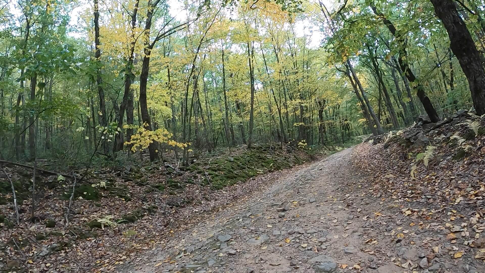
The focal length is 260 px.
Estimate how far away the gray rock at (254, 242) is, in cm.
441.8
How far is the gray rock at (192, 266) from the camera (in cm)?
396.7
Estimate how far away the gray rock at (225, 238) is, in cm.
480.9
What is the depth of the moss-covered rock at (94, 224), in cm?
600.0
